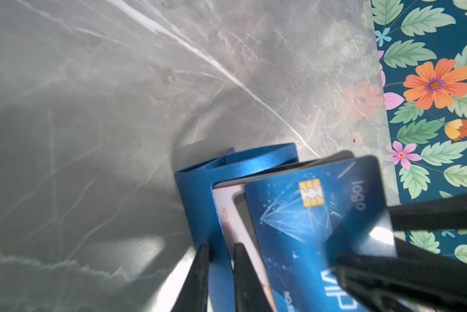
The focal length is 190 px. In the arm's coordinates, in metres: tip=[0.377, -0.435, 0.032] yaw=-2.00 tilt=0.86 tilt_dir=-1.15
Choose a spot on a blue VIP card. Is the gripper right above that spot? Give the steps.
Blue VIP card: at (318, 210)
Where the gripper would land: (222, 255)
Error right in the image ≈ 0.014 m
Error up in the image ≈ 0.024 m
Image right, in the arm's axes = (cos(yaw), sin(yaw)) = (cos(-2.00), sin(-2.00)) = (-0.416, -0.909)
Image up, in the arm's axes = (-sin(yaw), cos(yaw)) = (0.909, -0.416)
Move = error right × image right + error up × image up = 0.014 × (-0.416, -0.909) + 0.024 × (0.909, -0.416) = (0.016, -0.023) m
Goal = tip + move = (0.377, -0.435) + (0.016, -0.023) = (0.393, -0.458) m
Length of the move = √(0.016² + (-0.023)²) = 0.028 m
Lined up (within 0.02 m)? 0.028 ≥ 0.02, so no
